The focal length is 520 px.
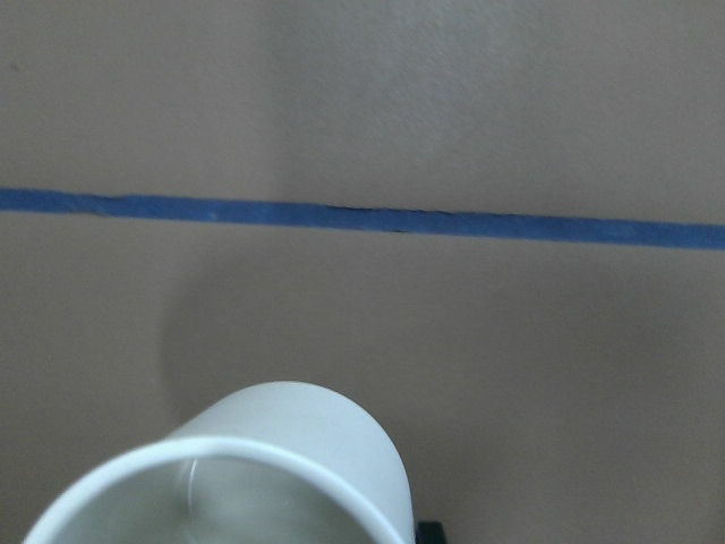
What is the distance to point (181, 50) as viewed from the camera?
0.707ft

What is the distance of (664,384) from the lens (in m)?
0.207

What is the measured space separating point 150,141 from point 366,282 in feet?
0.349

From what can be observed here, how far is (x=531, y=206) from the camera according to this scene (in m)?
0.210

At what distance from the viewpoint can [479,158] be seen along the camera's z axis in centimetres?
21.1

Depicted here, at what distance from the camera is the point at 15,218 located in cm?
21.8

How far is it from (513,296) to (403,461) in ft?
0.261

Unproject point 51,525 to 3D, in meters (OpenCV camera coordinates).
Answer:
(-0.077, 0.063, 0.128)

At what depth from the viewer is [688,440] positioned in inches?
8.12

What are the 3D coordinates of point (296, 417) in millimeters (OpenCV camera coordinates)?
(-21, 45, 160)

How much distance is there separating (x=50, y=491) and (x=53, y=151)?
14.1 centimetres

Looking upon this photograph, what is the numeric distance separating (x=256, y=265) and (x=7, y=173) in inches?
4.40

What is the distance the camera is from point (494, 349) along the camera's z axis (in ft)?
0.687

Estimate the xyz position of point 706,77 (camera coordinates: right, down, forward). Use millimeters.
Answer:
(136, -77, 208)

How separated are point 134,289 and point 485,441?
155 mm

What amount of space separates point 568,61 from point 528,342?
0.373 ft

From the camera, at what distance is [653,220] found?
20.8 cm

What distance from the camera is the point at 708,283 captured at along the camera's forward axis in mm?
207
